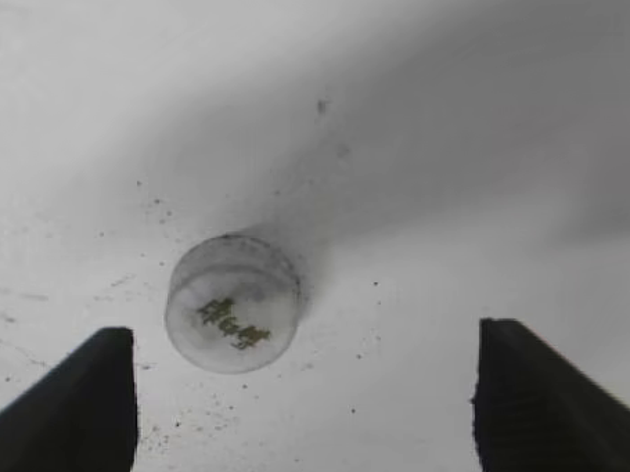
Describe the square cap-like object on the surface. The cap-like object is round, not square, and it is pale with a brownish marking on its face.
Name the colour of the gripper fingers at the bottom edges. Black or very dark grey
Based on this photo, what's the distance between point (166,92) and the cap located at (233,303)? 4.5 centimeters
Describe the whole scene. A small, round, pale object like a bottle cap sits on a light surface marked with dark specks and smudges. Two dark, blurry gripper fingers show at the lower left and lower right edges. A soft shadow stretches across the upper part of the view.
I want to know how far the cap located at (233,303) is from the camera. 14.2 centimeters
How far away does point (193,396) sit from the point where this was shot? 16.8 centimeters
